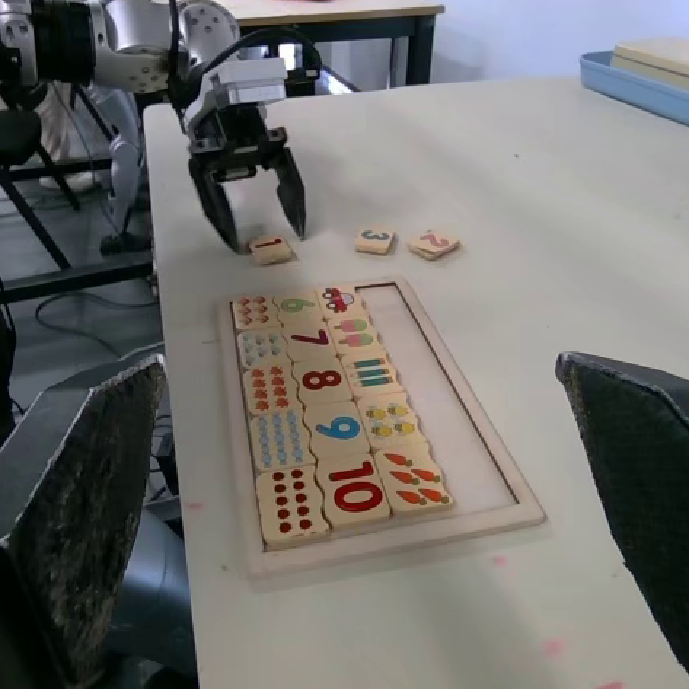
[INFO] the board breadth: 5.1 inches.
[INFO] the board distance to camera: 11.5 inches.
